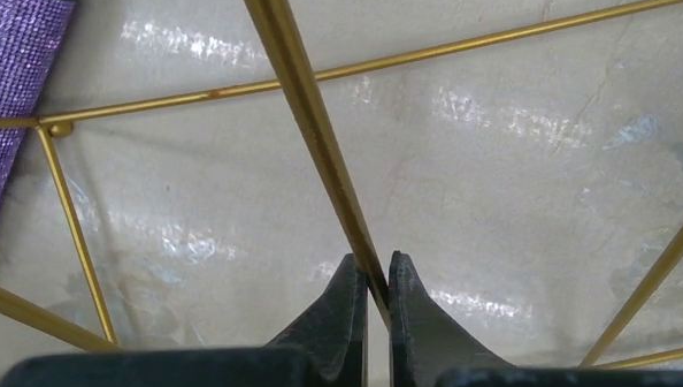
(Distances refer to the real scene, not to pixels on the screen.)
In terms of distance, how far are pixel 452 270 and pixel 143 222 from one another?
17.2cm

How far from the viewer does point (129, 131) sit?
0.273 meters

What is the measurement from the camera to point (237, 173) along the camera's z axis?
27.2 cm

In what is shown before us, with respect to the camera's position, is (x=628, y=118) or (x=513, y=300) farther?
(x=513, y=300)

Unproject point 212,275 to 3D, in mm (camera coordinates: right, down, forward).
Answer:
(-72, 46, 285)

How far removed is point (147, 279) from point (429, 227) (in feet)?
0.529

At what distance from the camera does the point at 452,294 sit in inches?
10.74

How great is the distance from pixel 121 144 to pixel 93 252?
0.065 metres

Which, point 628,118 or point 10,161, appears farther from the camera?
point 10,161

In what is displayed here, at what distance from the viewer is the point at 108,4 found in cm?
26.1

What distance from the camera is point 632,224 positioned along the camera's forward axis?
0.834 feet

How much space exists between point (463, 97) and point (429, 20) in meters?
0.042

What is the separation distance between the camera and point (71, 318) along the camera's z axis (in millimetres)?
300

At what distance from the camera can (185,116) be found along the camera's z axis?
269mm

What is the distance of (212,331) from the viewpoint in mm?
293

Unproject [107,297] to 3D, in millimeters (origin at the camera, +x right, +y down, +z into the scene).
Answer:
(-133, 60, 295)

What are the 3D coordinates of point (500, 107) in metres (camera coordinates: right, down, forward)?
(0.081, -0.044, 0.250)

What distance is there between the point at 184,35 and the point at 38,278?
16.3cm

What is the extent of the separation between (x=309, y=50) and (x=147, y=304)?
0.170 m

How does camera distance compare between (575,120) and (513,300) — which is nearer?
(575,120)

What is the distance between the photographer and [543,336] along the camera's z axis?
0.894ft
